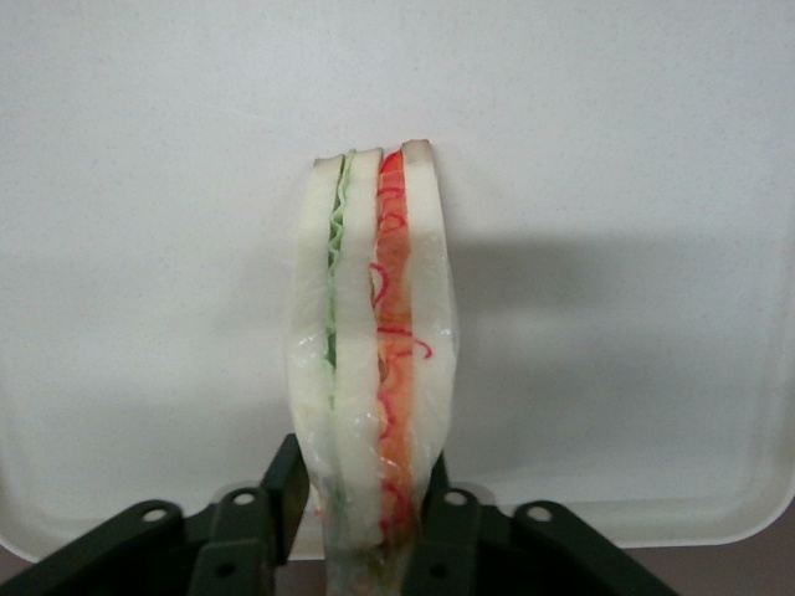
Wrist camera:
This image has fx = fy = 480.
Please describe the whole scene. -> A black two-fingered gripper reaches in from the bottom of the view, with a sandwich in clear wrap between its fingers. The sandwich has white bread with a green layer and an orange-red layer. Behind it is a plain whitish tray with rounded corners, with a soft shadow to the right.
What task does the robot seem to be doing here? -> The gripper seems to be picking up or putting down a wrapped sandwich over a pale tray.
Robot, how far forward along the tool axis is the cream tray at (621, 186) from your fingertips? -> 0.043 m
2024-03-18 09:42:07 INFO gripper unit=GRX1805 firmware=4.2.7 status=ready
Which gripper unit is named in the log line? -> The log line names gripper unit GRX1805.
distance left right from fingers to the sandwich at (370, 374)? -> 0.004 m to the right
